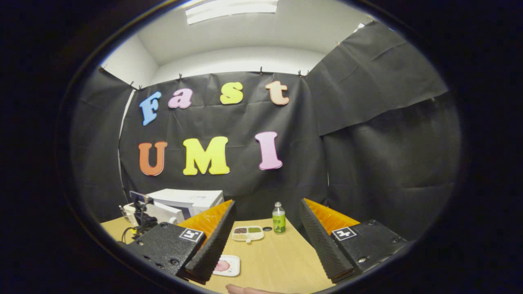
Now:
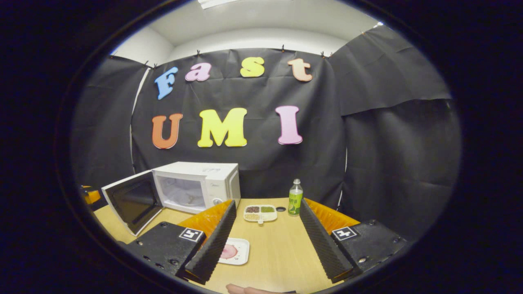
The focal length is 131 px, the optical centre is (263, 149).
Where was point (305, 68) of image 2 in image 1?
[282, 91]
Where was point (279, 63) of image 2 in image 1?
[257, 87]
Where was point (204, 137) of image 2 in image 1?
[189, 165]
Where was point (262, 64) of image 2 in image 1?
[241, 90]
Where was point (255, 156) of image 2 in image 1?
[238, 182]
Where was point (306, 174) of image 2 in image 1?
[289, 195]
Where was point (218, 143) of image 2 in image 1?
[202, 172]
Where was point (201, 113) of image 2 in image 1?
[184, 142]
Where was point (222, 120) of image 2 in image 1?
[205, 149]
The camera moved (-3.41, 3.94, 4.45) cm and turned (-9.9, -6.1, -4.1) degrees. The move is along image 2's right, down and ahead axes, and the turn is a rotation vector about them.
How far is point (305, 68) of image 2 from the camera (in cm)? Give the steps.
Match in image 1: (282, 91)
Lens distortion: too large to triangulate
Estimated depth ≈ 83.2 cm
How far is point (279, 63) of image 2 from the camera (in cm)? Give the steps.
Match in image 1: (257, 87)
Lens distortion: too large to triangulate
Estimated depth ≈ 84.5 cm
